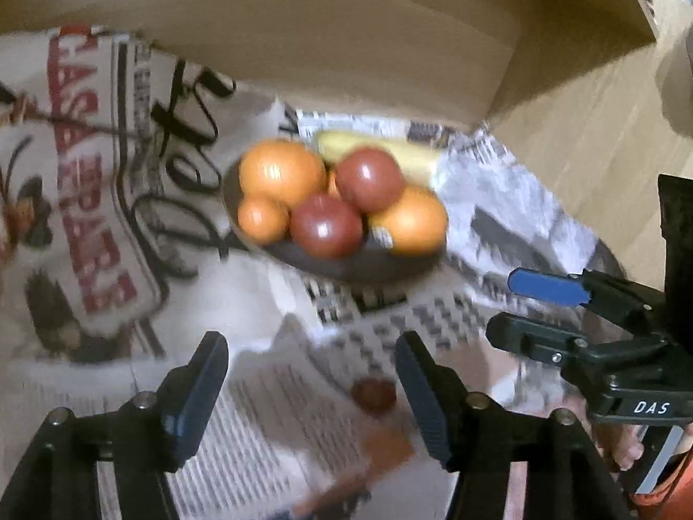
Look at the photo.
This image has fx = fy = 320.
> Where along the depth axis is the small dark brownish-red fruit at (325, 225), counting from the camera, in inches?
I'd estimate 7.9 in.
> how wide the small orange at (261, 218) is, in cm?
3.4 cm or so.
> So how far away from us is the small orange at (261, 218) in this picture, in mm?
It's roughly 198 mm from the lens.
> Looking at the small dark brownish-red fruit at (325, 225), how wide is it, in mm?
About 47 mm across.
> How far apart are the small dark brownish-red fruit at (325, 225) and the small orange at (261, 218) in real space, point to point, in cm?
My estimate is 4.0 cm.
